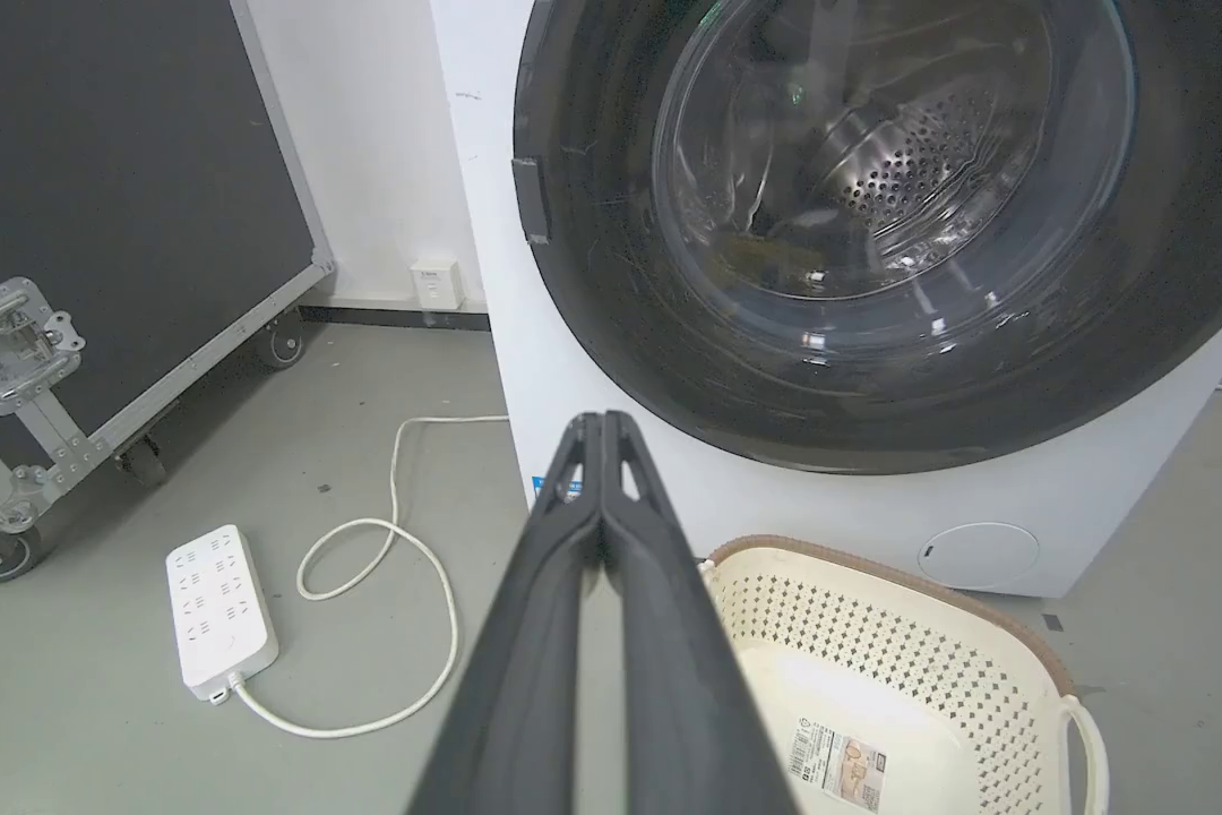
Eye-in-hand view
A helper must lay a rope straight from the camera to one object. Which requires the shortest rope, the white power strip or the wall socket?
the white power strip

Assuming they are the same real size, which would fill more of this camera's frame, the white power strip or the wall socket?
the white power strip

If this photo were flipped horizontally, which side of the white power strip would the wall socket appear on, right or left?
left

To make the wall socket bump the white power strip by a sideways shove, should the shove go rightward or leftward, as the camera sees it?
leftward

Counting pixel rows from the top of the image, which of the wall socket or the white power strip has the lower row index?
the wall socket

